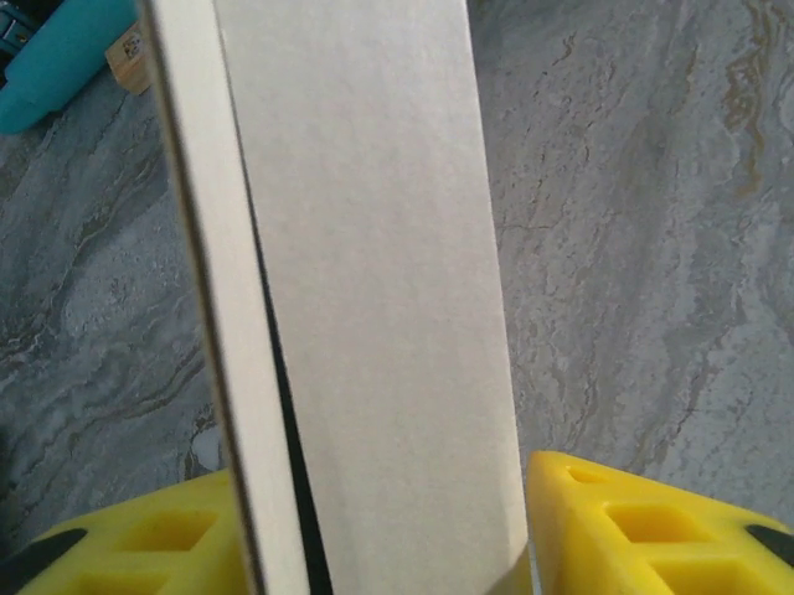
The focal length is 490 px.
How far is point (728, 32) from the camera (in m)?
0.180
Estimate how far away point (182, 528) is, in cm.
7.1
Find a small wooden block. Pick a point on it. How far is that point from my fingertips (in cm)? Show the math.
Where the fingertips would meet: pixel (409, 481), depth ≈ 9.3 cm
Small wooden block: pixel (125, 56), depth ≈ 27.4 cm
Ahead = object depth - fingertip depth = 27.4 - 9.3 = 18.1 cm
Right of the fingertips ≈ -15.9 cm
Down from the fingertips ≈ -17.3 cm
Total distance = √(ahead² + right² + down²) = √(18.1² + (-15.9)² + (-17.3)²) = 29.7 cm
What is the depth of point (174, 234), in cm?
25.9
